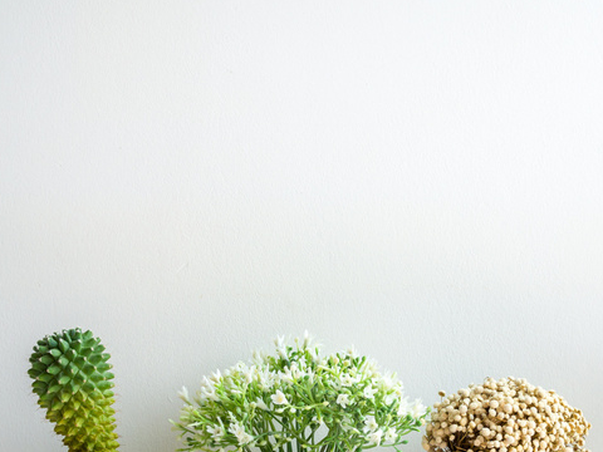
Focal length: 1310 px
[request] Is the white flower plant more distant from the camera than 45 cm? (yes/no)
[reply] Yes.
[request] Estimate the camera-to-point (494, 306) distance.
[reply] I'd estimate 101.7 cm.
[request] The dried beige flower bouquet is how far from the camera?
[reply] 89.3 cm or so.
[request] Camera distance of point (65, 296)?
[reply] 99.7 cm.
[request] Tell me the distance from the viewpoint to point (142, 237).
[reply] It's 100.5 cm away.
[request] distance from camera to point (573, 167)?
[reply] Around 103.0 cm.
